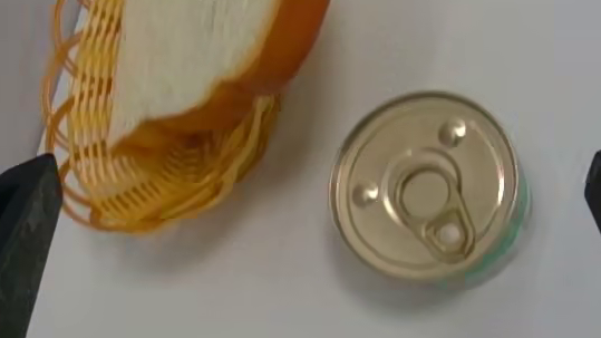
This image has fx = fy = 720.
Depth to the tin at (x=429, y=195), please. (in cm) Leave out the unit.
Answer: 24.5
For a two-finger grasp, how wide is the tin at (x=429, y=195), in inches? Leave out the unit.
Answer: 2.7
